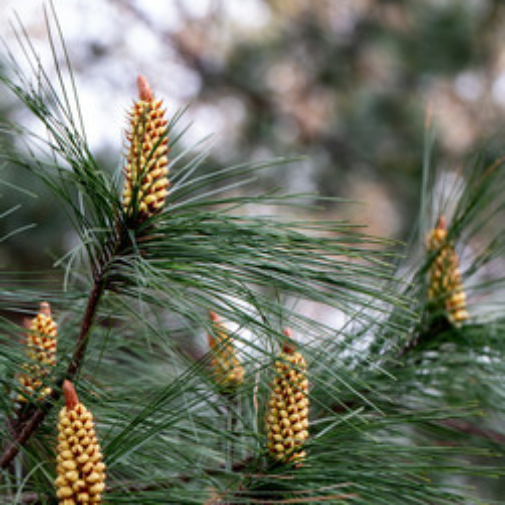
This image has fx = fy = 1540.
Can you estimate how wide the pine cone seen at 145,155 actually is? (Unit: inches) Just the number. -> 0.6
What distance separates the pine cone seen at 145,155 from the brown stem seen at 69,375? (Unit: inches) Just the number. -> 3.5
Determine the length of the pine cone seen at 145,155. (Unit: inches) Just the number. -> 2.1
